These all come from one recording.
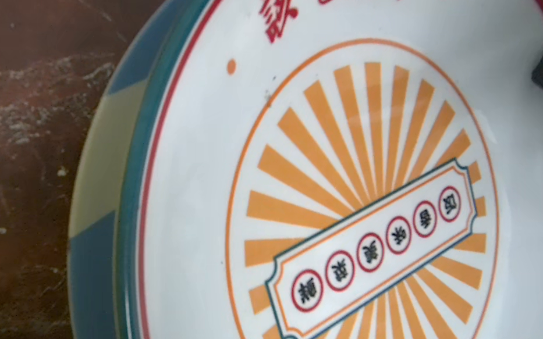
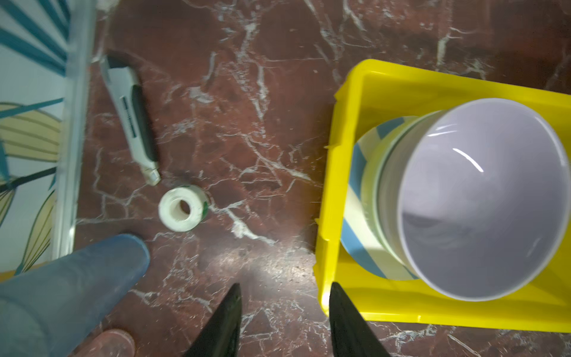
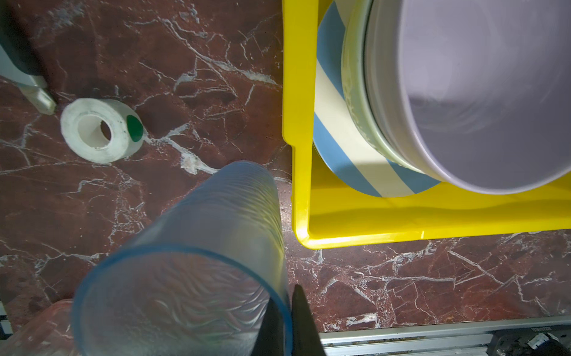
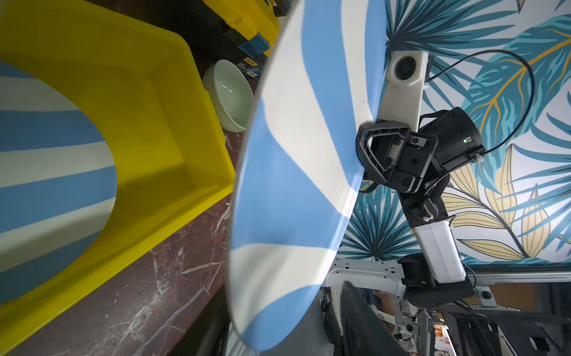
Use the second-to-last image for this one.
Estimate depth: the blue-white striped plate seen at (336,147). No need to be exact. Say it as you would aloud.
twenty centimetres

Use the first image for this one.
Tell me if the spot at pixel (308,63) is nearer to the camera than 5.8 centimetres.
no

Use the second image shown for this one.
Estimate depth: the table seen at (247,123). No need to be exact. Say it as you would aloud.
twenty-eight centimetres

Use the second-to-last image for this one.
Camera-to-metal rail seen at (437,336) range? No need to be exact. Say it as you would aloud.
thirty-six centimetres

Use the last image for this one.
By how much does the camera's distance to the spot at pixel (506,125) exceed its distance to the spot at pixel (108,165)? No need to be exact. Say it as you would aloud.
thirty-two centimetres

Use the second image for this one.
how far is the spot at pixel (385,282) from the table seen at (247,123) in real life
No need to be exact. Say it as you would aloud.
twenty-seven centimetres

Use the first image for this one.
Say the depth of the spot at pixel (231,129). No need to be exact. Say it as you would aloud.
eleven centimetres

